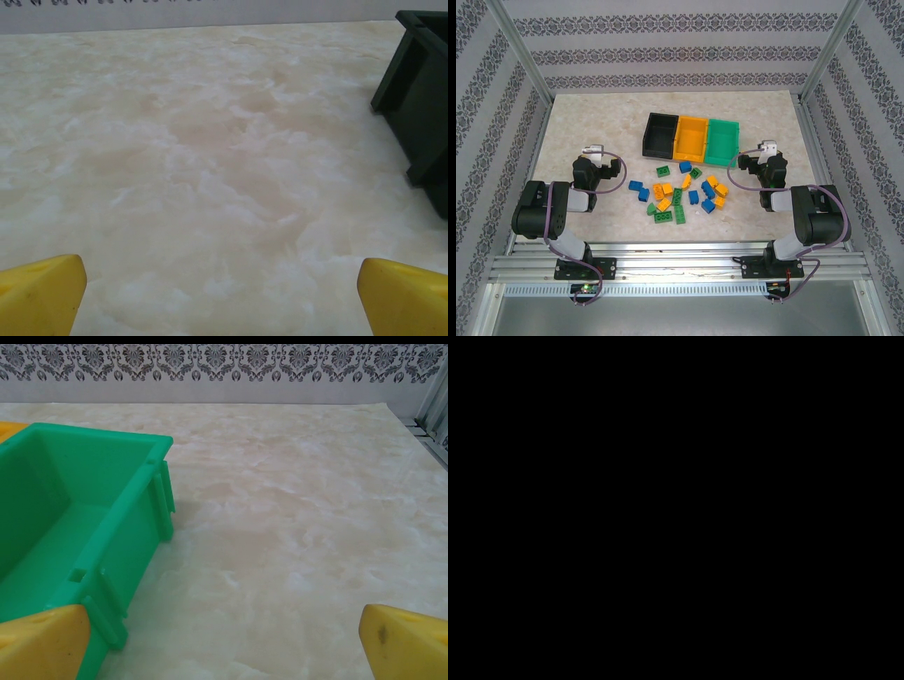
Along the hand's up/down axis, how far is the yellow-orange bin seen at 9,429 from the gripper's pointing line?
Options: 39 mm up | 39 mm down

39 mm up

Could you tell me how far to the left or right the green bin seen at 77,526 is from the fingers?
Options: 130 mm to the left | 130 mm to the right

130 mm to the left

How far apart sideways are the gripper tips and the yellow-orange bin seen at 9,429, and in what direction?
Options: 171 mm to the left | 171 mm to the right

171 mm to the left

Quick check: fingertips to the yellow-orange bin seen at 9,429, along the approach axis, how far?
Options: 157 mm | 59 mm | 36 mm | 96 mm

157 mm

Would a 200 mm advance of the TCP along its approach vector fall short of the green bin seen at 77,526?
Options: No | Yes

No

